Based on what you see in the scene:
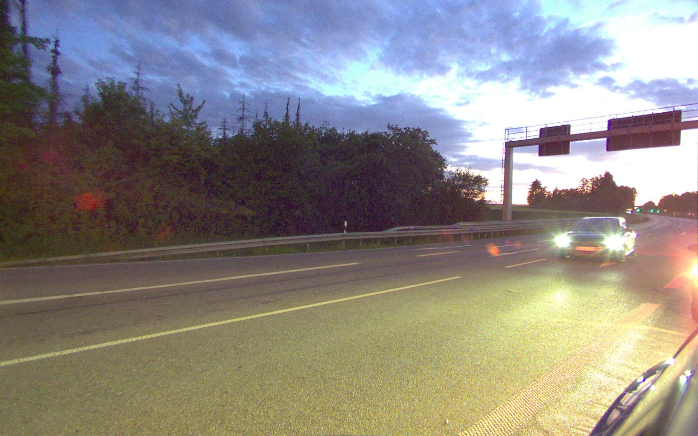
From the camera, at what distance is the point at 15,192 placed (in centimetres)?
1365

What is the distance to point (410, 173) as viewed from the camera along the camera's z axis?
25605 mm

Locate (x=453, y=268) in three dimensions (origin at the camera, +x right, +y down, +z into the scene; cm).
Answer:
(308, 148, 1016)

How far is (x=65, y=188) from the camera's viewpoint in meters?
14.3

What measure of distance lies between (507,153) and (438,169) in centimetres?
976

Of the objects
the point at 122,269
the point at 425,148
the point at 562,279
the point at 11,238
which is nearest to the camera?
the point at 562,279

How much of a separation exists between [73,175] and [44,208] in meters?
1.56

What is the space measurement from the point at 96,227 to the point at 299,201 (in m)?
9.45

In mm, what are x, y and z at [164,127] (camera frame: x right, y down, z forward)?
(-8671, -4018, 17446)

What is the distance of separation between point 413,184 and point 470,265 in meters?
15.6

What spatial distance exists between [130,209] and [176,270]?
8053mm

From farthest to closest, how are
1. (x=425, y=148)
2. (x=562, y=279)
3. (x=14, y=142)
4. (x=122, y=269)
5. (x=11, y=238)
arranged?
(x=425, y=148) > (x=14, y=142) > (x=11, y=238) > (x=122, y=269) > (x=562, y=279)

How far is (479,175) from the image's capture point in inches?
1208

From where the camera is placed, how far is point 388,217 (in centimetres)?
2468

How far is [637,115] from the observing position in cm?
2462

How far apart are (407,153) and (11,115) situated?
2017cm

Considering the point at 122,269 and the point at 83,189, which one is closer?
the point at 122,269

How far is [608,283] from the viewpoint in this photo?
7785 mm

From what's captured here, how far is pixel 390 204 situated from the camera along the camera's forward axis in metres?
24.8

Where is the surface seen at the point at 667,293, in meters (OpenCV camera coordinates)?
(6.08, 1.45, 6.79)

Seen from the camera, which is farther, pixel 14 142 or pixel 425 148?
pixel 425 148

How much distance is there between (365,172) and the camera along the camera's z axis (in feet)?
76.5
